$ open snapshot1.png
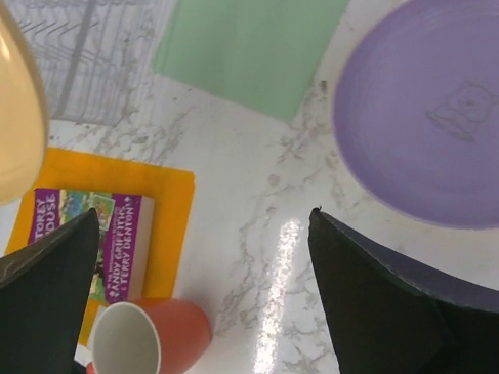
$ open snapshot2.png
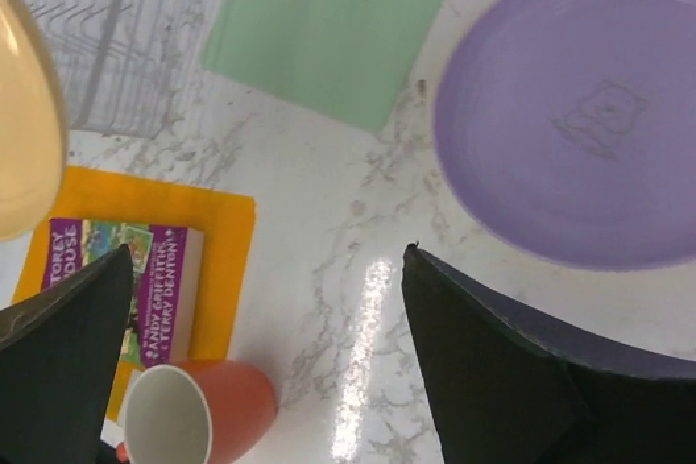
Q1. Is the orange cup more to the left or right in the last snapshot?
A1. Left.

